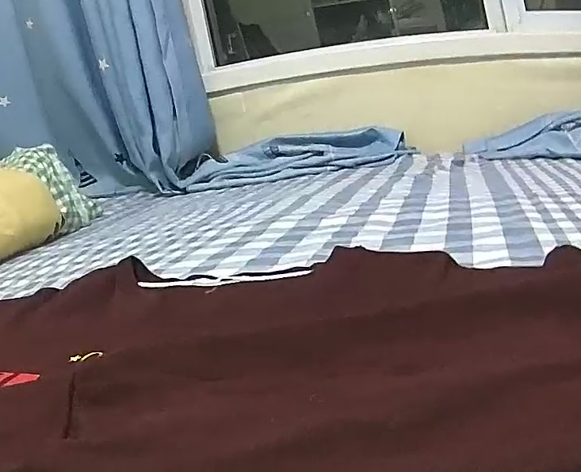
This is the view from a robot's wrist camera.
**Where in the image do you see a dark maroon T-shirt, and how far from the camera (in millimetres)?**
(272,387), 278 millimeters

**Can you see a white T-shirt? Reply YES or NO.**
NO

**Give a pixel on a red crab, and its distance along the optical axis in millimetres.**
Not in view

